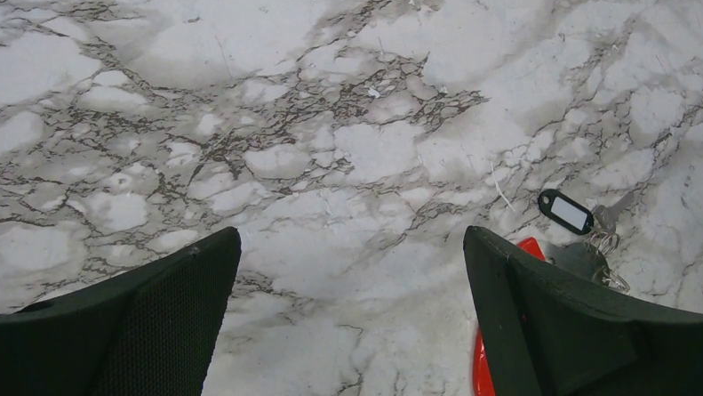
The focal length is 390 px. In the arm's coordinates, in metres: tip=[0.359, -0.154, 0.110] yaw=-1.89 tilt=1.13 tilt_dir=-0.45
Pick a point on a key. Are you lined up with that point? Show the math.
Key: pixel (606, 214)
Going straight down, the gripper lands at: (316, 253)
Offset right in the image: about 0.230 m
Offset up in the image: about 0.034 m
Image right, in the arm's axes = (cos(yaw), sin(yaw)) = (cos(-1.89), sin(-1.89)) = (-0.314, -0.949)
Image up, in the arm's axes = (-sin(yaw), cos(yaw)) = (0.949, -0.314)
Move = offset right * image right + offset up * image up = 0.230 * (-0.314, -0.949) + 0.034 * (0.949, -0.314) = (-0.040, -0.229) m
New position = tip + move = (0.359, -0.154) + (-0.040, -0.229) = (0.319, -0.383) m
Length of the move = sqrt((-0.040)^2 + (-0.229)^2) = 0.232 m
Lined up (within 0.02 m)? 0.232 >= 0.02, so no
